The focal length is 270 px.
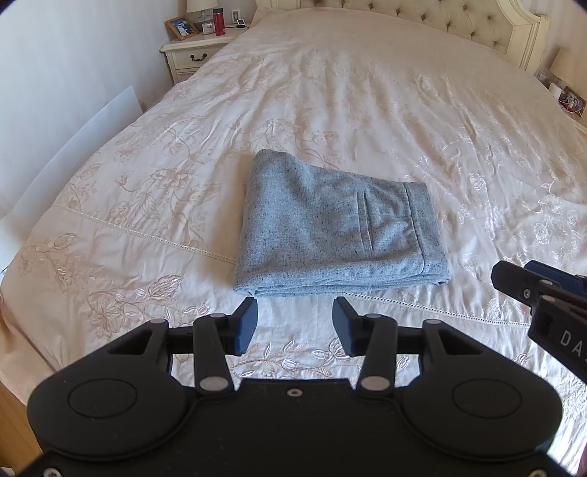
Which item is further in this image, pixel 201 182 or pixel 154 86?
pixel 154 86

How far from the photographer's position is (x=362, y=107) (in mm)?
625

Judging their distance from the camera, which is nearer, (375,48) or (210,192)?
(210,192)

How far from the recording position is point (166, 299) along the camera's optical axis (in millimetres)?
361

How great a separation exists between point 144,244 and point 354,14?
1.582 meters

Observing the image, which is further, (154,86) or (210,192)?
(154,86)

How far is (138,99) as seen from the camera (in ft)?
4.258

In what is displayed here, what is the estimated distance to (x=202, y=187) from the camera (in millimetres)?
469

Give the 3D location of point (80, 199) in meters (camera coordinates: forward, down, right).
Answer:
(0.451, -0.091, -0.463)

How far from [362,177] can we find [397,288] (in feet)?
0.637

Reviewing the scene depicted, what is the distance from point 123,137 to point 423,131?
752 mm

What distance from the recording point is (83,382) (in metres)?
0.049

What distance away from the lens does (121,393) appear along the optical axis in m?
0.050

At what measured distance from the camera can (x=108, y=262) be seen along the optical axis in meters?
0.386

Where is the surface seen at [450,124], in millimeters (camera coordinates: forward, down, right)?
(603, -312, 410)

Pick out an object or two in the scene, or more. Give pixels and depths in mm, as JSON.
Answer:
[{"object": "speckled grey-blue woollen pants", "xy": [336, 229], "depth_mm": 384}, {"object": "cream embroidered bed", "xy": [367, 92], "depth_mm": 679}]

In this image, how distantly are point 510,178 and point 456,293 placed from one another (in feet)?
1.258

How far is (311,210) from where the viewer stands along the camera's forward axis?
0.410 metres
